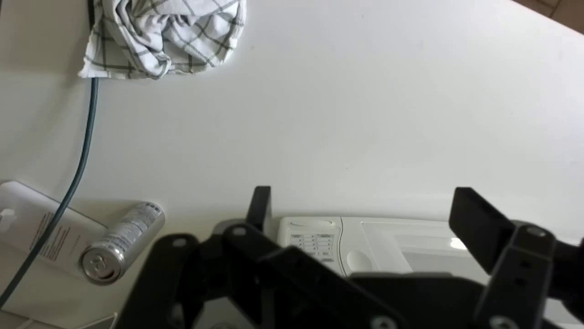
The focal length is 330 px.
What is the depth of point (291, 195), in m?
0.560
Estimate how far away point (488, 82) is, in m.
0.515
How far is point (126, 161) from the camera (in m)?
0.541
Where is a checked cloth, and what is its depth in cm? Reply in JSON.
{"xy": [155, 37], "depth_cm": 44.1}
